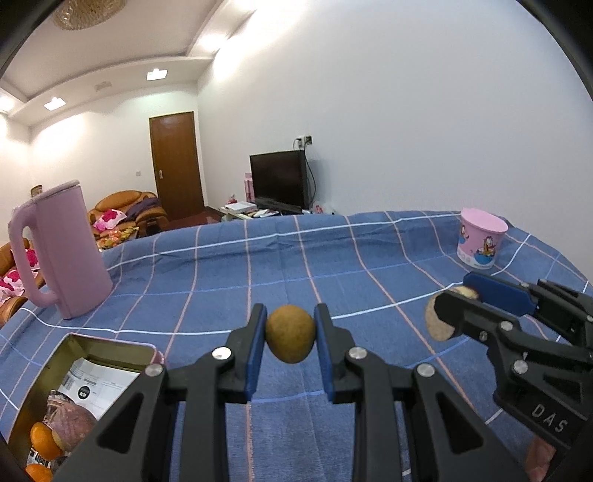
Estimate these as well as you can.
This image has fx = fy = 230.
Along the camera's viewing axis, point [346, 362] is 75 millimetres out.
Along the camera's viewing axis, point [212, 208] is 4007 millimetres out.
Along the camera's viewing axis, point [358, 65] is 972 millimetres out.
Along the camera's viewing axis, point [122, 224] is 2451 millimetres out.
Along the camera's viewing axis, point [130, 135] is 2865 millimetres out.
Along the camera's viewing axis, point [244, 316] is 260 millimetres out.
